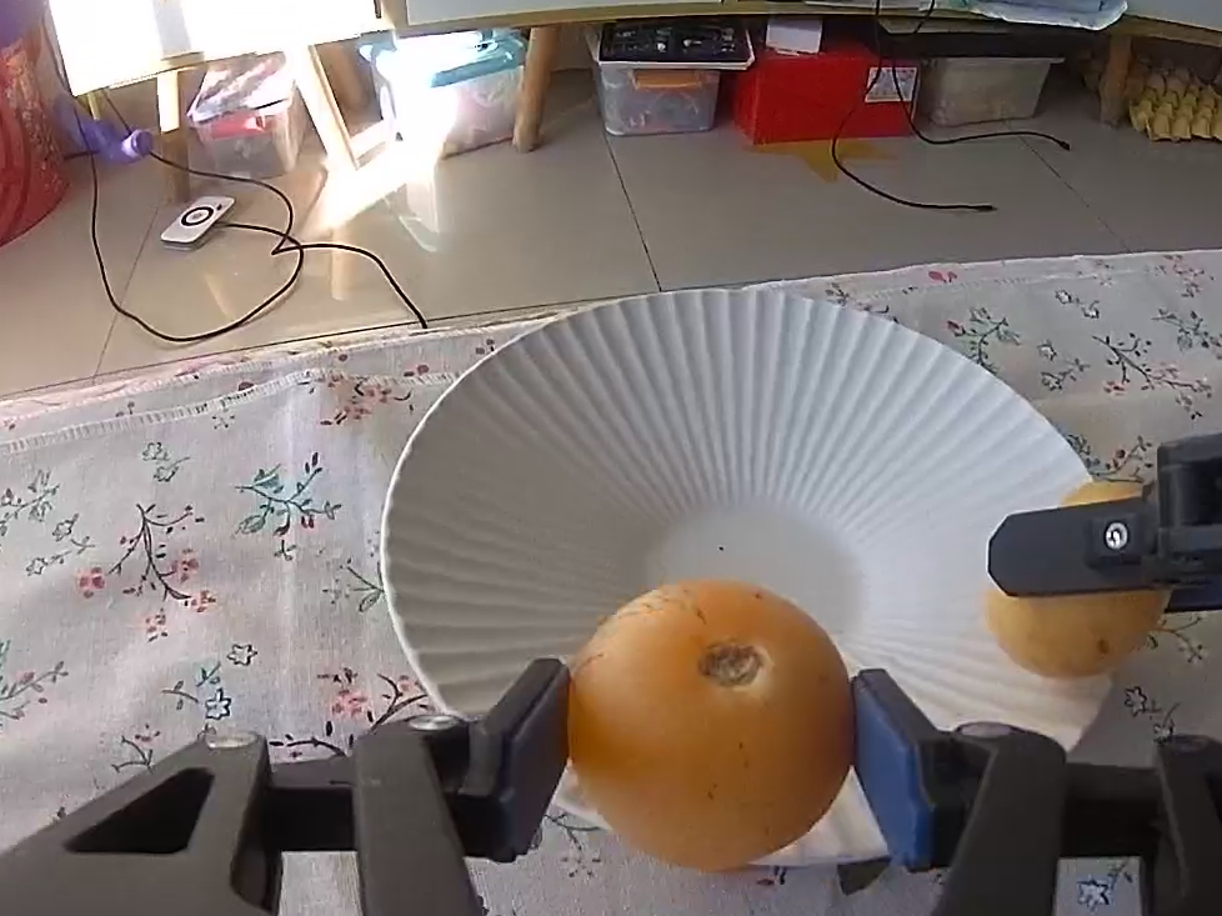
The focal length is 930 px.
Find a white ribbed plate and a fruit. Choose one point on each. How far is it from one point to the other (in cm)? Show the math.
White ribbed plate: pixel (796, 446), depth ~ 31.5 cm
Fruit: pixel (712, 711), depth ~ 14.2 cm
Offset in the image plane ~ 5.4 cm
Depth offset = 31.5 - 14.2 = 17.3 cm
Straight-line distance = sqrt(offset in the image plane**2 + depth offset**2) = sqrt(5.4**2 + 17.3**2) = 18.1 cm
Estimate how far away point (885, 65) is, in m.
1.099
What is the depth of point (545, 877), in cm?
22.5
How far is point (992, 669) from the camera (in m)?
0.245
